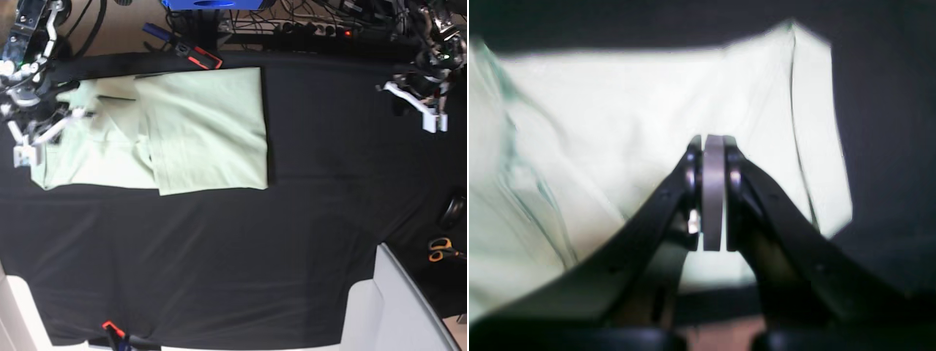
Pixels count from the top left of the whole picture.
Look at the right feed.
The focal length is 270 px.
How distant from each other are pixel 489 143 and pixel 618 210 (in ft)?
0.381

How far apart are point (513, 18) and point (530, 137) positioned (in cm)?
10.3

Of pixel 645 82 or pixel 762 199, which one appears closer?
pixel 762 199

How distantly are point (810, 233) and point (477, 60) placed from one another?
284 millimetres

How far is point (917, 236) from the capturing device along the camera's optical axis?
23.3 centimetres

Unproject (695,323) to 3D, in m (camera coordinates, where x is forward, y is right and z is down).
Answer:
(0.226, -0.005, 0.126)

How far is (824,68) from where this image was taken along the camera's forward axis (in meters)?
0.233

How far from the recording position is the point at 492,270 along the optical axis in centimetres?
22.4

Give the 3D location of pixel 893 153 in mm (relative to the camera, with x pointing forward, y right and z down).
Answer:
(234, 176, -21)

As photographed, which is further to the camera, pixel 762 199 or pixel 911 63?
pixel 911 63

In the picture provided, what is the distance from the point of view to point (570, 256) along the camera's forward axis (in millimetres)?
223

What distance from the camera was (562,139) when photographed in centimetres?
22.4

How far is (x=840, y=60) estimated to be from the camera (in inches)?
9.26

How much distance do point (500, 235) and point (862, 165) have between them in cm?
31.5

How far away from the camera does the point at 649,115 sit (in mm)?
227

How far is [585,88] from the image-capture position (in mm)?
226
